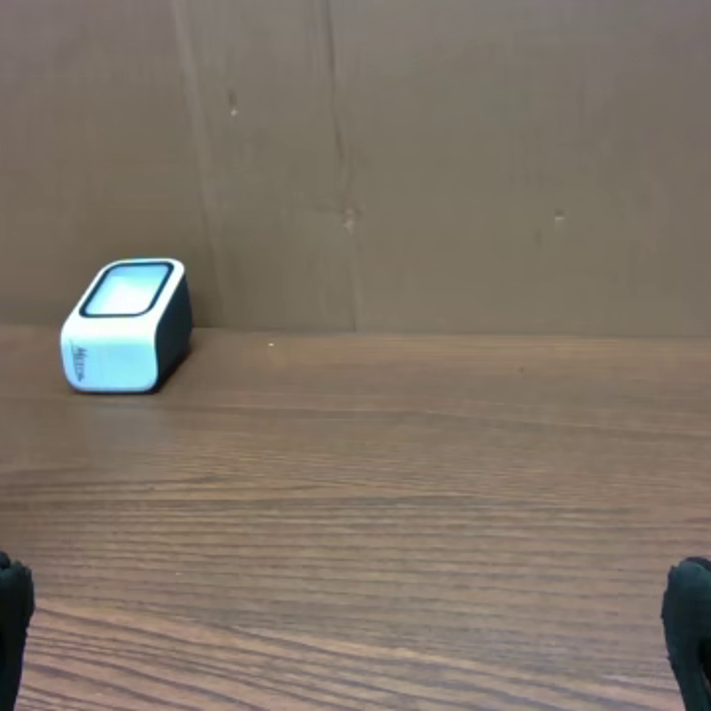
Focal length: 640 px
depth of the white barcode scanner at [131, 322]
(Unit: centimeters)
55.2
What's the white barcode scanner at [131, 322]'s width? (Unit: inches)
4.4
